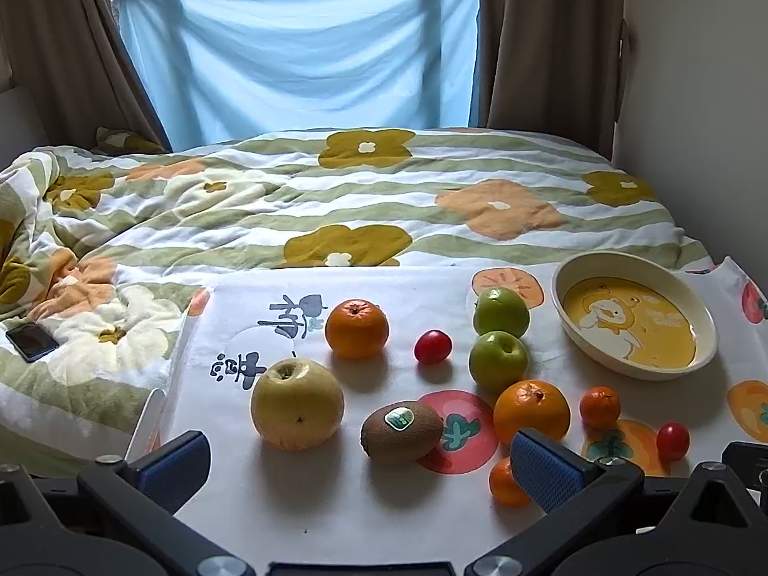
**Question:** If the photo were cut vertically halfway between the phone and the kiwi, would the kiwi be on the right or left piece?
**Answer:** right

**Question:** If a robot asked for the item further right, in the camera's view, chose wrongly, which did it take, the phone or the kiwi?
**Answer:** the phone

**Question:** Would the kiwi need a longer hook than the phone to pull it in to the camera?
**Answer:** no

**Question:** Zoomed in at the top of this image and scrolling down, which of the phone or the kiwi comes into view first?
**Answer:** the phone

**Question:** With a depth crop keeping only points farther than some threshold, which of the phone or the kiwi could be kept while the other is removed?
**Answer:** the phone

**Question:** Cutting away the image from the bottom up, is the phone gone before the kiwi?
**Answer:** no

